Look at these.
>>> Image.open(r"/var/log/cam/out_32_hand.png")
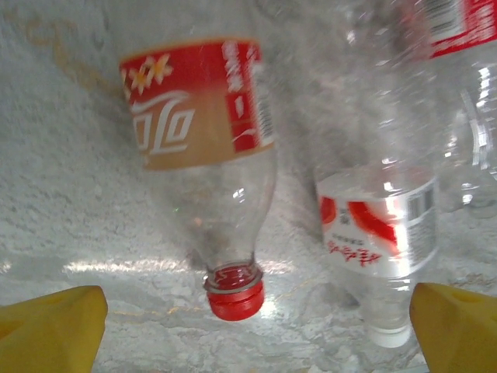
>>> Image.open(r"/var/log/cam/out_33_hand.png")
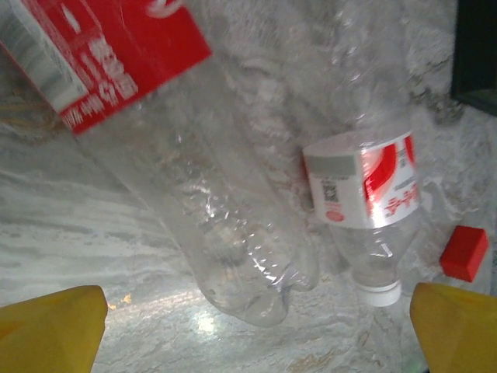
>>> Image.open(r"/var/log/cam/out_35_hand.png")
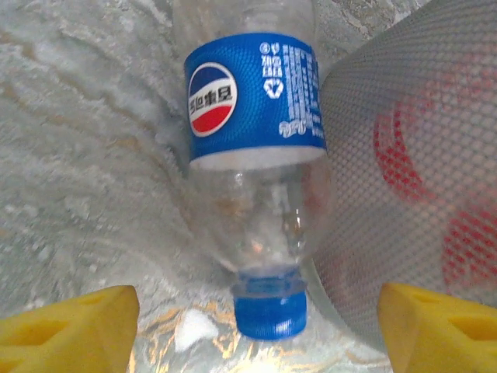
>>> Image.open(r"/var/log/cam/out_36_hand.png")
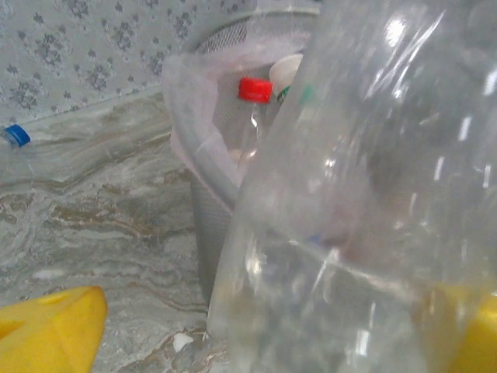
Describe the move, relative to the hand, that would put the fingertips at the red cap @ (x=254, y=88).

0 centimeters to the left, 3 centimeters up, 21 centimeters forward

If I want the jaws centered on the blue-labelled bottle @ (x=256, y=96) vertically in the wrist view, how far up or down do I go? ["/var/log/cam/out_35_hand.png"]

5 centimeters up

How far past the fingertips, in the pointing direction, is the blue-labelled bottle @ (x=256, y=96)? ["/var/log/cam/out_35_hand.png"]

Approximately 4 centimeters

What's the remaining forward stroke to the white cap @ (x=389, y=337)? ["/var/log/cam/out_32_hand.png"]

Approximately 7 centimeters

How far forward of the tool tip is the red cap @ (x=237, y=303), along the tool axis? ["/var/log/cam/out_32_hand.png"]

Approximately 4 centimeters

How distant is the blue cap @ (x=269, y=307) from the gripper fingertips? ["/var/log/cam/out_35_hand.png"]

Approximately 2 centimeters

